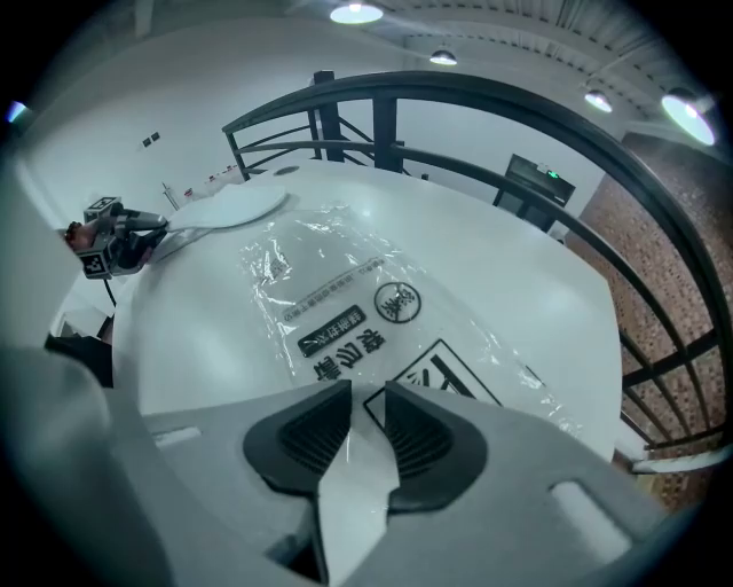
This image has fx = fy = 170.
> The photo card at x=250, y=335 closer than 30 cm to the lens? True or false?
I can't tell, because I don't see any photo card.
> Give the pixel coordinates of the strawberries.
I can't tell, because I don't see any strawberries.
